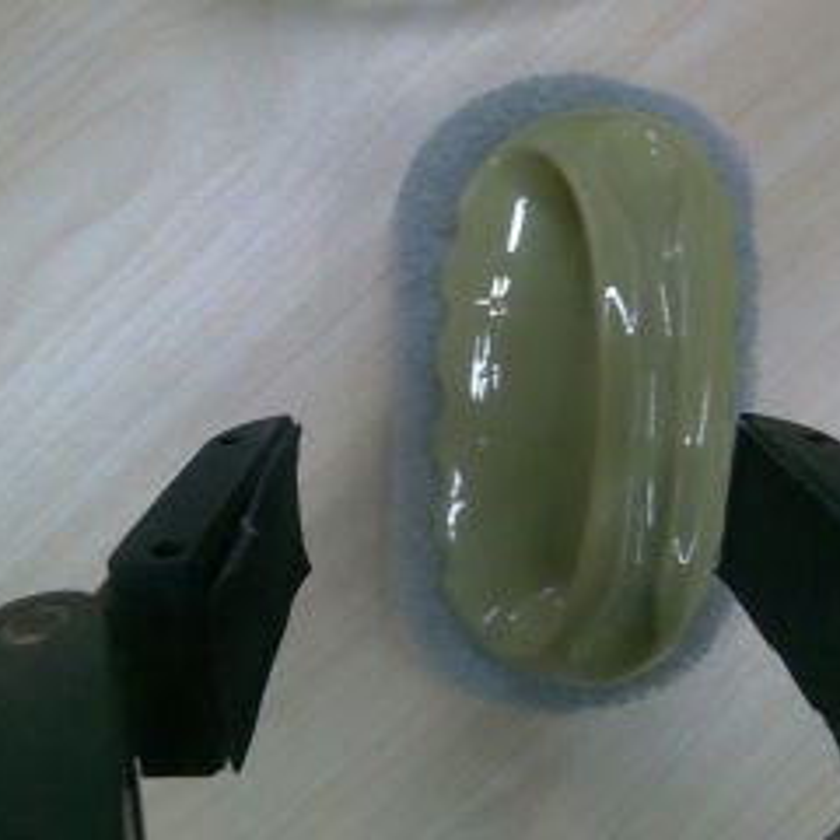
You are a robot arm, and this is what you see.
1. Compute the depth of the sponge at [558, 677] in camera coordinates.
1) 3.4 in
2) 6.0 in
2) 6.0 in
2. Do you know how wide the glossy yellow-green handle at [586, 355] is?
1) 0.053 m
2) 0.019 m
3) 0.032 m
1) 0.053 m
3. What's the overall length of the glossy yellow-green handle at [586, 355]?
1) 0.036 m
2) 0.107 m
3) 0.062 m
2) 0.107 m
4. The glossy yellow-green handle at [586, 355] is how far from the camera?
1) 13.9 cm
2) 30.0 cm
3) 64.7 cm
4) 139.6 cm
1) 13.9 cm
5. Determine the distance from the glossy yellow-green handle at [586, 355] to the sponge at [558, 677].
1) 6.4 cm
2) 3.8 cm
1) 6.4 cm
